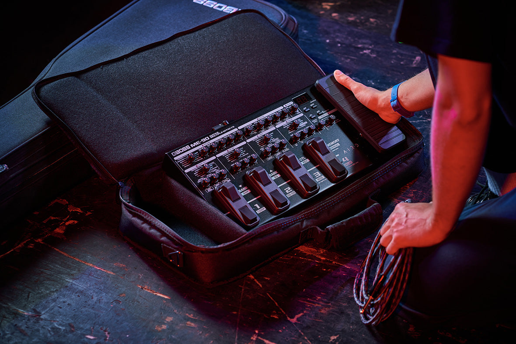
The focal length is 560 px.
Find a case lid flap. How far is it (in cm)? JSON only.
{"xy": [175, 91], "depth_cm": 122.5}
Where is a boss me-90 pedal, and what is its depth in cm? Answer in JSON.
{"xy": [285, 154], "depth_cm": 112.2}
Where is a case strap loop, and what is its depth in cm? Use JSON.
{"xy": [347, 229], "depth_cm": 106.3}
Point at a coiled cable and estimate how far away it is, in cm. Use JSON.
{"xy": [381, 283], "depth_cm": 100.0}
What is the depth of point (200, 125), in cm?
118.6
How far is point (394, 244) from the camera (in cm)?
95.1
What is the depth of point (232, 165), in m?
1.110
